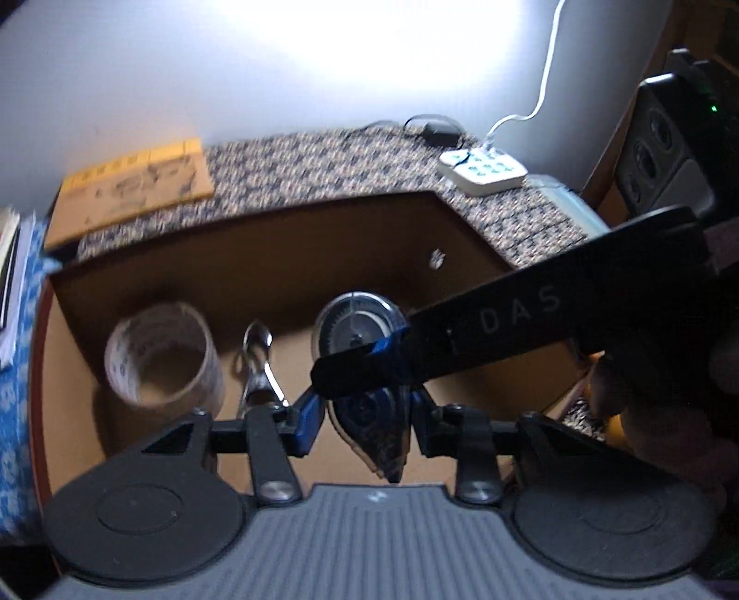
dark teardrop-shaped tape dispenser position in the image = [370, 429]
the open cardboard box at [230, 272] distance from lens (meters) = 0.235
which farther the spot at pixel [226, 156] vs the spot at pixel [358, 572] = spot at pixel [226, 156]
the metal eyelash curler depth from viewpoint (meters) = 0.244
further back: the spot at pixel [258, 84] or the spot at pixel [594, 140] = spot at pixel [594, 140]
